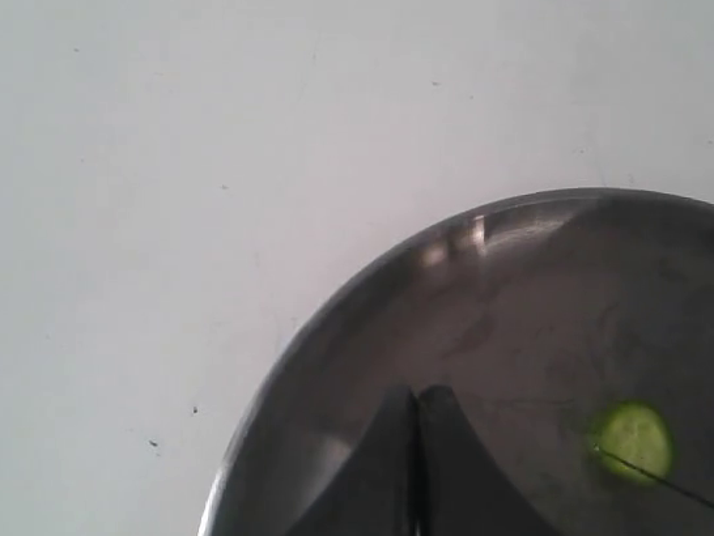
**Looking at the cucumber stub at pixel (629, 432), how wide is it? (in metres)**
0.025 m

